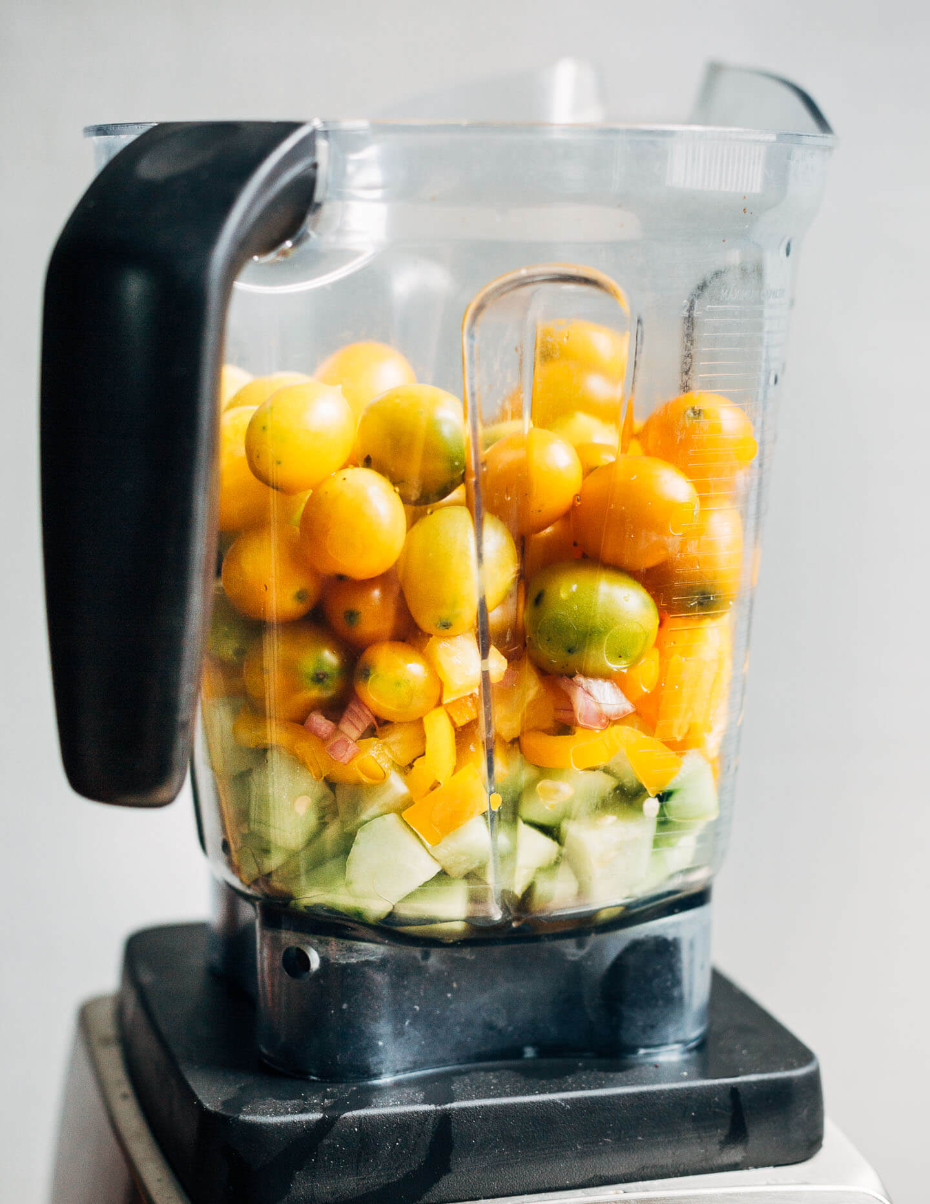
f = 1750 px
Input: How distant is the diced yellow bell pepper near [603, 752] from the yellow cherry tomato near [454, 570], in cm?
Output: ~5.6 centimetres
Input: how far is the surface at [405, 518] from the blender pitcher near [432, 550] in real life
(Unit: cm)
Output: ~0.9 centimetres
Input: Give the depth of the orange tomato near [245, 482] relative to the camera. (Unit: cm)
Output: ~39.3 centimetres
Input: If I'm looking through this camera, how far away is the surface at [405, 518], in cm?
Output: ~38.7 centimetres
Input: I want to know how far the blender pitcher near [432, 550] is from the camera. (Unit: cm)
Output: ~38.7 centimetres
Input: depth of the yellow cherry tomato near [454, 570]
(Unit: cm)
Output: ~38.8 centimetres
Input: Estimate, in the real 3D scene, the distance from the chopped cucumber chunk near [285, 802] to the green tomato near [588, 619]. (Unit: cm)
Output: ~8.1 centimetres
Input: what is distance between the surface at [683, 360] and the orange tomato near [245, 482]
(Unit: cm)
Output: ~10.4 centimetres
